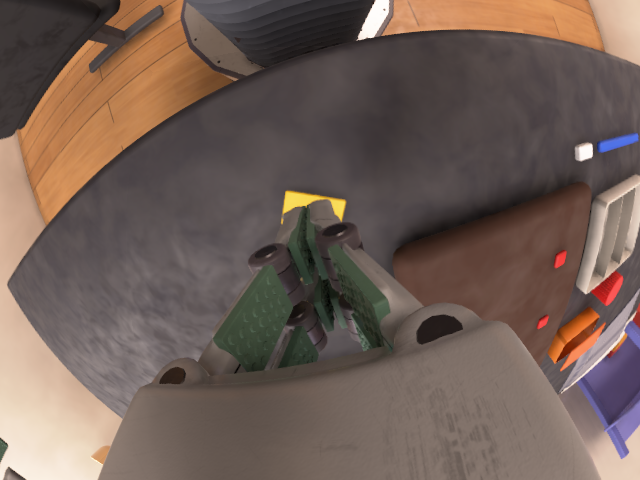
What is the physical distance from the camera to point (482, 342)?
0.094 feet

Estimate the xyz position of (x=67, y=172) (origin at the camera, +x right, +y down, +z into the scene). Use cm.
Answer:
(-135.5, -36.2, 79.4)

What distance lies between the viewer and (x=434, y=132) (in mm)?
159

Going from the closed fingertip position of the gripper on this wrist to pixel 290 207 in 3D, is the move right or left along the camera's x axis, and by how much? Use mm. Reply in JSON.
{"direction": "left", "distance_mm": 22}

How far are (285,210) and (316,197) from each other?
2.5 cm

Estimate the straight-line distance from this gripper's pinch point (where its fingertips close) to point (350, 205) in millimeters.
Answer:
68

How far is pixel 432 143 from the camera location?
0.16 m

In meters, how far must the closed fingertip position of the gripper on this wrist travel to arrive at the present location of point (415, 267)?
0.09

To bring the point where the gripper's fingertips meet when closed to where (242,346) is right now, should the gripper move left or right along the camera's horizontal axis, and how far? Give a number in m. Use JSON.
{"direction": "left", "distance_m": 0.021}

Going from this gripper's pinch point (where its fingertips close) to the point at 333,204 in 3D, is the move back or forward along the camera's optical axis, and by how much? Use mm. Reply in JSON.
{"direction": "forward", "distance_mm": 51}

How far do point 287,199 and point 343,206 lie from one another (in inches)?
1.63

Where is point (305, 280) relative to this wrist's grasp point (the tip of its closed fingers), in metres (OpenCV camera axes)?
(-0.006, 0.007, -0.029)

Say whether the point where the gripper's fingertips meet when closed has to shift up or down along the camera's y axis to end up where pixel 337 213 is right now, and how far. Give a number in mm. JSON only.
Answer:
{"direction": "up", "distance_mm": 29}

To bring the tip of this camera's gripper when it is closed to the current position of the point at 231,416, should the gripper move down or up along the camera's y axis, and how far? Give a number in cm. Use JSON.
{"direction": "down", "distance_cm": 1.9}

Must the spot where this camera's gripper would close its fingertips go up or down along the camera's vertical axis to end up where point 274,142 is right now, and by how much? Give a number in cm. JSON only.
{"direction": "up", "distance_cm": 7.7}

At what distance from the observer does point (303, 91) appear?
14.7cm

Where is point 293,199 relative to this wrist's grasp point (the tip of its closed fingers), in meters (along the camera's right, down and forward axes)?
(-0.020, -0.038, 0.049)

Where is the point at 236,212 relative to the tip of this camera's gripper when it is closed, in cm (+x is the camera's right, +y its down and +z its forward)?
(-6.5, -3.0, 5.5)

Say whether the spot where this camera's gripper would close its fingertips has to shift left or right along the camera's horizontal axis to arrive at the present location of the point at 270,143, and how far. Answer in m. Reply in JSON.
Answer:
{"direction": "left", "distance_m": 0.035}
